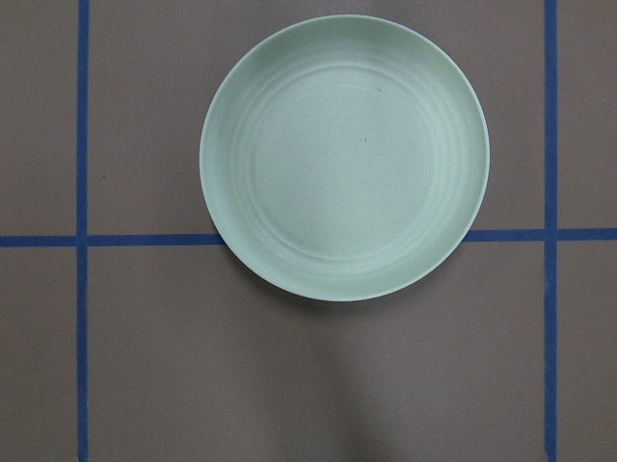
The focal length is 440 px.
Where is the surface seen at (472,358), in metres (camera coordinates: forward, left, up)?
(0.374, -0.138, -0.109)

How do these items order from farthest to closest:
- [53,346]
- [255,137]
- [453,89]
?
[53,346]
[255,137]
[453,89]

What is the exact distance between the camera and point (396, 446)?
0.38m

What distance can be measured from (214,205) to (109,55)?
0.17 m

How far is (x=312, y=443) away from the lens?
1.265 feet

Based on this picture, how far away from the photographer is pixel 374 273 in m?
0.36

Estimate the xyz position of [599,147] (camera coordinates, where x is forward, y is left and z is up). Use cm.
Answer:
(36.3, -23.8, 6.7)

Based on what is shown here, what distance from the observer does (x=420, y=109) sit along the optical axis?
1.205 feet

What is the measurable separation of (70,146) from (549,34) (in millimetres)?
421

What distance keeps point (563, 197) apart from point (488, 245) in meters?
0.07

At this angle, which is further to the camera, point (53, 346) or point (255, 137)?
point (53, 346)

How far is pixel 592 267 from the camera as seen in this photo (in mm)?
365

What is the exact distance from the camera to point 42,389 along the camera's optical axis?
1.324ft

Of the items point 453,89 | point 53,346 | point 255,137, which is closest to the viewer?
point 453,89

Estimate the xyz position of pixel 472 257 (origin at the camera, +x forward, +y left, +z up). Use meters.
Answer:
(0.372, -0.137, -0.024)

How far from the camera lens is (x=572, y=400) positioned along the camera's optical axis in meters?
0.37

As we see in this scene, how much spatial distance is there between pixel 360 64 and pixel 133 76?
19.8cm

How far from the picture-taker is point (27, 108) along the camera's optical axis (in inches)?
15.75

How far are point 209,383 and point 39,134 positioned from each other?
0.27 metres

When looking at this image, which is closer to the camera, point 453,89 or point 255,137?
point 453,89

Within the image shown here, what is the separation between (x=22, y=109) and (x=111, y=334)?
0.718ft

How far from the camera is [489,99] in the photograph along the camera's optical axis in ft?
1.21
